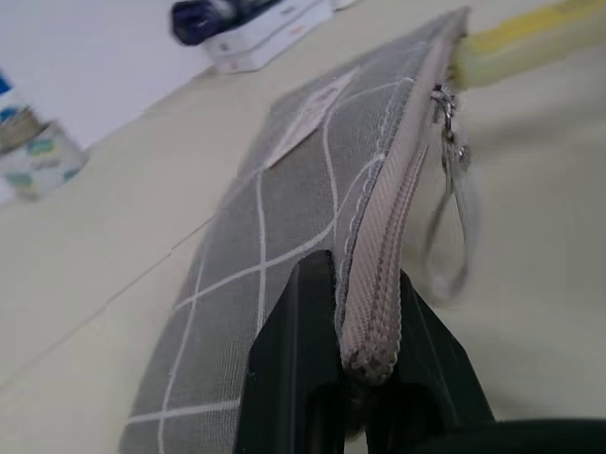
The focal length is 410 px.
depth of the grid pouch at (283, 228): 13.5 centimeters.
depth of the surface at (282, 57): 54.6 centimeters.
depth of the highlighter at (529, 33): 15.1 centimeters.
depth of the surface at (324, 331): 6.4 centimeters.
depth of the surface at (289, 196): 14.5 centimeters.
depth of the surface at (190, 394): 11.4 centimeters.
